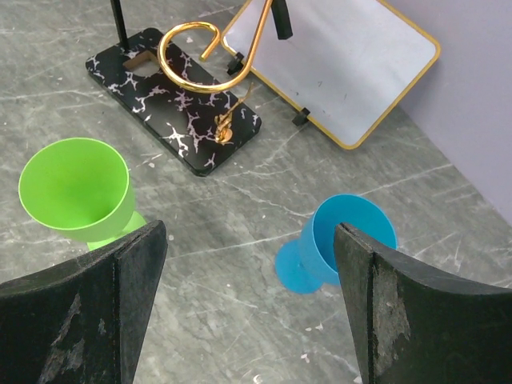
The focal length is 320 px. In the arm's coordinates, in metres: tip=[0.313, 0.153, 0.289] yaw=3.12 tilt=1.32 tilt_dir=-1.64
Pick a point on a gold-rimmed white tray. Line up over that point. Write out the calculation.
Gold-rimmed white tray: at (353, 58)
Where the gripper would land: (216, 292)
Offset right in the picture ≈ 0.185 m
Offset up in the picture ≈ 0.350 m
Picture right, in the arm's axes = (cos(yaw), sin(yaw)) = (cos(3.12), sin(3.12)) = (-1.000, 0.022)
Picture up, in the arm's axes = (-sin(yaw), cos(yaw)) = (-0.022, -1.000)
Move = offset right × picture right + offset up × picture up = 0.185 × (-1.000, 0.022) + 0.350 × (-0.022, -1.000) = (-0.193, -0.346) m
New position = tip + move = (0.313, 0.153) + (-0.193, -0.346) = (0.120, -0.193) m
Distance to move = √((-0.193)² + (-0.346)²) = 0.396 m
Lined up already (within 0.02 m)? 0.396 ≥ 0.02, so no
